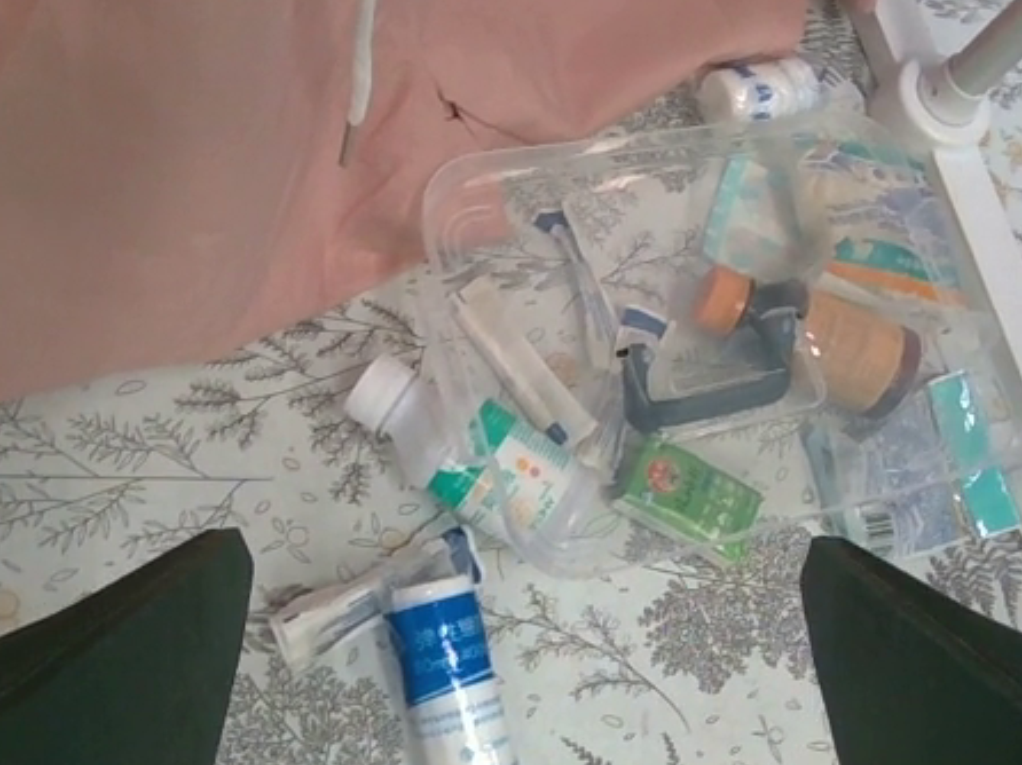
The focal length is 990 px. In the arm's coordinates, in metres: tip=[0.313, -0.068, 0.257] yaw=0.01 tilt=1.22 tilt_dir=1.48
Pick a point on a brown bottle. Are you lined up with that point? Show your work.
Brown bottle: pixel (865, 351)
Going straight down, the gripper lands at: (364, 685)
Offset right in the picture: about 0.203 m
Offset up in the picture: about 0.142 m
Picture right, in the arm's axes = (cos(yaw), sin(yaw)) = (cos(0.01), sin(0.01)) = (1.000, 0.010)
Picture up, in the arm's axes = (-sin(yaw), cos(yaw)) = (-0.010, 1.000)
Move = offset right * picture right + offset up * picture up = 0.203 * (1.000, 0.010) + 0.142 * (-0.010, 1.000) = (0.202, 0.144) m
New position = tip + move = (0.313, -0.068) + (0.202, 0.144) = (0.515, 0.076) m
Distance to move = sqrt(0.202^2 + 0.144^2) = 0.248 m
Lined up (within 0.02 m)? 0.248 >= 0.02, so no
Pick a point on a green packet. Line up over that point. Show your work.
Green packet: pixel (684, 498)
Going straight down, the gripper lands at: (364, 685)
Offset right in the picture: about 0.126 m
Offset up in the picture: about 0.078 m
Picture right, in the arm's axes = (cos(yaw), sin(yaw)) = (cos(0.01), sin(0.01)) = (1.000, 0.010)
Picture up, in the arm's axes = (-sin(yaw), cos(yaw)) = (-0.010, 1.000)
Move = offset right * picture right + offset up * picture up = 0.126 * (1.000, 0.010) + 0.078 * (-0.010, 1.000) = (0.125, 0.079) m
New position = tip + move = (0.313, -0.068) + (0.125, 0.079) = (0.438, 0.011) m
Distance to move = sqrt(0.125^2 + 0.079^2) = 0.148 m
Lined up before moving (within 0.02 m)? 0.148 >= 0.02, so no
